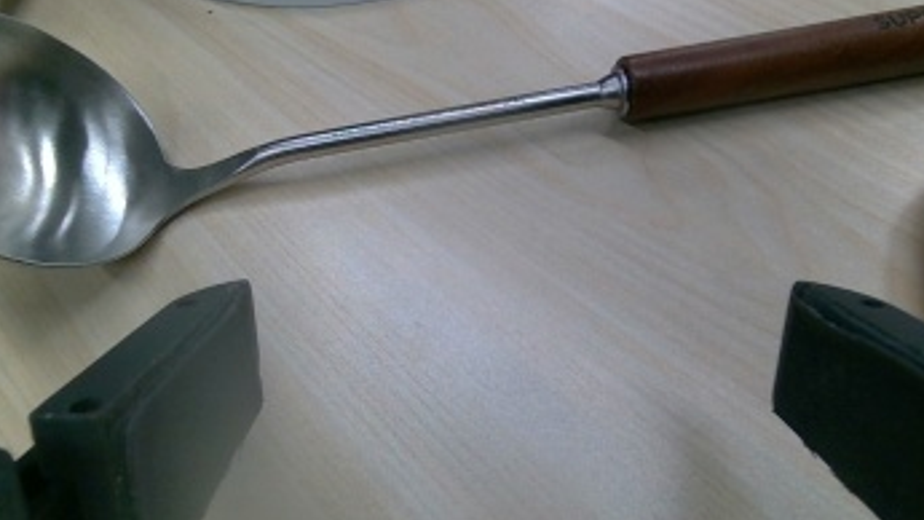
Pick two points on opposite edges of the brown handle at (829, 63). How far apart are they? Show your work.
Real span ≈ 1.6 cm
Endpoints: (822, 25), (833, 86)
Apparent span = sqrt((833 - 822)^2 + (86 - 25)^2) = 62 px
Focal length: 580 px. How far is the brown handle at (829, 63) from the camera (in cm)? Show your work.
Depth = focal length * real span / apparent span = 580 * 1.6 / 62 = 15.0 cm
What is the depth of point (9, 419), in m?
0.137
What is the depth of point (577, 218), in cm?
15.0
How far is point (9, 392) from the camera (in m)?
0.141
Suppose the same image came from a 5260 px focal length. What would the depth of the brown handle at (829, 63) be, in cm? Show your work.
Depth = focal length * real span / apparent span = 5260 * 1.6 / 62 = 135.7 cm
